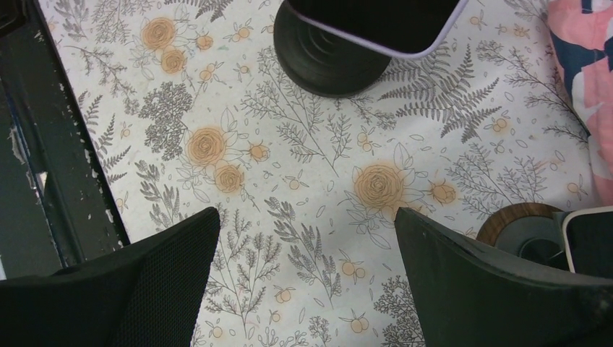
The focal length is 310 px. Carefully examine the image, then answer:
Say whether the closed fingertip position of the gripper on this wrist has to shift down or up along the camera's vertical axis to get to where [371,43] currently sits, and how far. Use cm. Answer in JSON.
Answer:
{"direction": "up", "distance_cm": 8.5}

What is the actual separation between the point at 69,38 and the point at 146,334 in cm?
41.1

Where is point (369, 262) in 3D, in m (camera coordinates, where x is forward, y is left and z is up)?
(0.272, -0.052, -0.075)

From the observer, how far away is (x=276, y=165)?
298 mm

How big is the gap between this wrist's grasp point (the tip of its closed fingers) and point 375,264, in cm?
14.7

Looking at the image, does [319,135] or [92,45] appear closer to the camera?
[319,135]

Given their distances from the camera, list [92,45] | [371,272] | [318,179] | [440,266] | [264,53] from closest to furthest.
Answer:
[440,266]
[371,272]
[318,179]
[264,53]
[92,45]

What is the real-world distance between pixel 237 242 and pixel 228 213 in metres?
0.028

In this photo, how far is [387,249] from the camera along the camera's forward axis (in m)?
0.272

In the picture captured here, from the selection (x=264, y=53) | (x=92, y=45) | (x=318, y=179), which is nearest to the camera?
(x=318, y=179)

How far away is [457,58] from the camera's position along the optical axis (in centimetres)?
29.6

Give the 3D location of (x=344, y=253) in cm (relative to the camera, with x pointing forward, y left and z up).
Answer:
(27.6, -3.1, -6.7)

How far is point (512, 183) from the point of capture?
0.883ft

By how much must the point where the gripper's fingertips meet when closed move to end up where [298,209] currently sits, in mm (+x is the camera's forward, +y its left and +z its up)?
(139, 10, -11)

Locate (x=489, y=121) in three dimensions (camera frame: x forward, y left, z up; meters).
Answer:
(0.282, -0.164, 0.051)

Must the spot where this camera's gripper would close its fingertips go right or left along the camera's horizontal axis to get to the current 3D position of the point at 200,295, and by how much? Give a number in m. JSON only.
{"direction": "left", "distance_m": 0.043}

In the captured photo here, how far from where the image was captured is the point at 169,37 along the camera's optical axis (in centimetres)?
34.0

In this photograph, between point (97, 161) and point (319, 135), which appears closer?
point (319, 135)

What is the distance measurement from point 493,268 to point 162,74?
35.2 centimetres

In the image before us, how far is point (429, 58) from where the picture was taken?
30.0cm

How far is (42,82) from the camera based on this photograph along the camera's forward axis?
348 millimetres

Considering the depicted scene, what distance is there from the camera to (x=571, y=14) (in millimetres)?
249

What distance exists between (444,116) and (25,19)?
486 mm

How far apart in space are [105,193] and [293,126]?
0.204 metres

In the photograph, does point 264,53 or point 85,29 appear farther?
point 85,29

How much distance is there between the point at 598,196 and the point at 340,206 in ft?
0.703

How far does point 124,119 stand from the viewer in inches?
12.90
